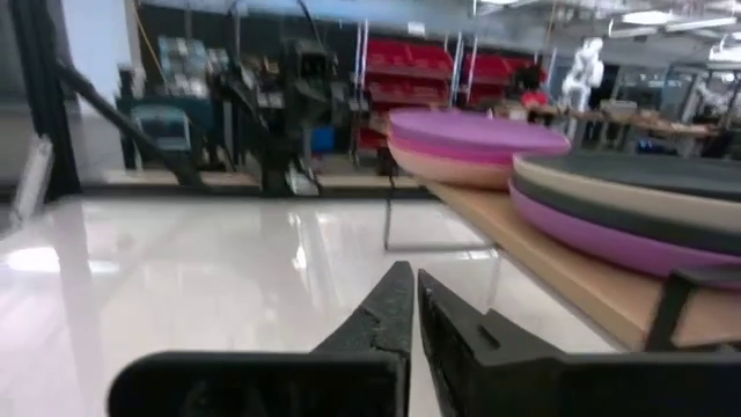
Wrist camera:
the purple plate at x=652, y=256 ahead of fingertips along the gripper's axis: 2.5in
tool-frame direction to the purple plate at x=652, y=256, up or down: down
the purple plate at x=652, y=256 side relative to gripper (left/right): right
